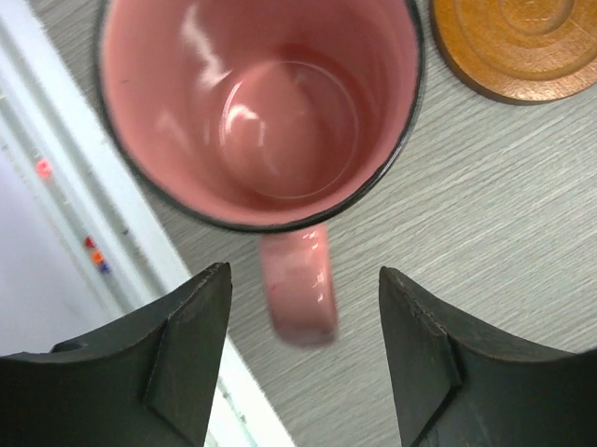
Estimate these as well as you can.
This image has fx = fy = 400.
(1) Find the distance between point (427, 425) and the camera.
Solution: Roughly 8.8 cm from the viewpoint.
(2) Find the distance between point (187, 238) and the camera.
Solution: Roughly 23.5 cm from the viewpoint.
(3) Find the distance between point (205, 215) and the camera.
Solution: Roughly 10.6 cm from the viewpoint.
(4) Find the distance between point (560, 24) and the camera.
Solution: Roughly 20.9 cm from the viewpoint.
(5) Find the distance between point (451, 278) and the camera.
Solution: Roughly 22.8 cm from the viewpoint.
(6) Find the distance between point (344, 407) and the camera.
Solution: Roughly 23.7 cm from the viewpoint.
